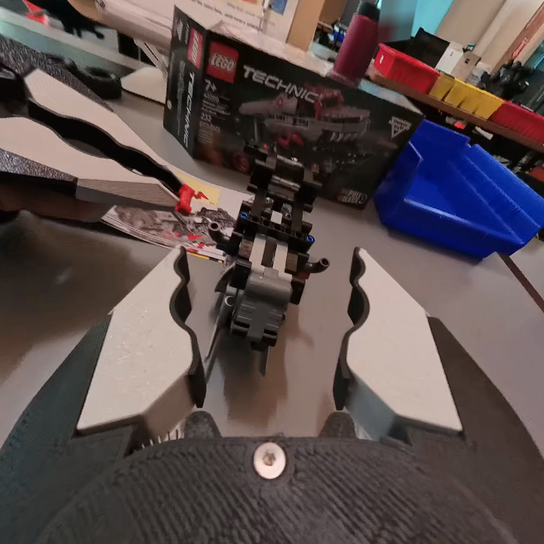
**Depth order question: does the table at <50, 279> come after the spot at <154, 371> going away from the camera?**
yes

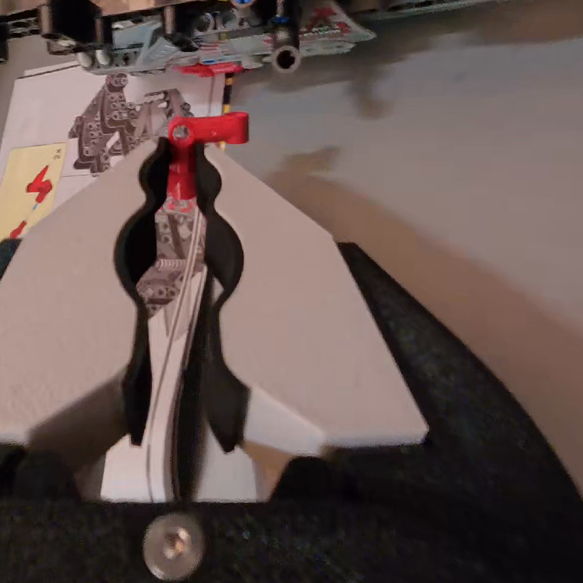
**Depth order question: does the spot at <491, 111> come after the spot at <379, 371> going away from the camera?**
yes

